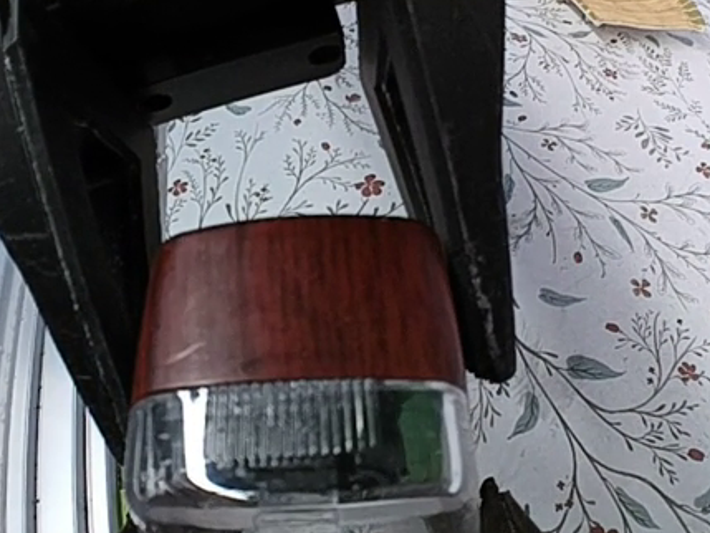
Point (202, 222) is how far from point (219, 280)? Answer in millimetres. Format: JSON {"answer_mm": 293}
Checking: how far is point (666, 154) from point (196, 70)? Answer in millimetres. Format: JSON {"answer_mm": 370}
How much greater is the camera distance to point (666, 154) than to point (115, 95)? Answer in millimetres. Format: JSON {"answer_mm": 265}
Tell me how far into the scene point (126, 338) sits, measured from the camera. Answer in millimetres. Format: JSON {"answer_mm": 80}
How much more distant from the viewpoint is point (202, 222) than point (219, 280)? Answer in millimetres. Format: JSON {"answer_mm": 281}
